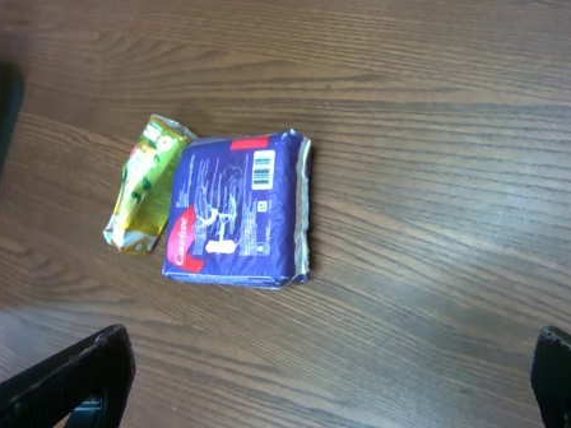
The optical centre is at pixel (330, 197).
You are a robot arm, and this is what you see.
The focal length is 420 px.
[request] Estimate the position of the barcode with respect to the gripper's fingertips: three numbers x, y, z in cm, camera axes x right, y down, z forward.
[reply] [-5.4, -6.8, 24.7]
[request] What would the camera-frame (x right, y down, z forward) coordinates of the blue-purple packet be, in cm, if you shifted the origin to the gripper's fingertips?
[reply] [-7.5, -2.4, 24.6]
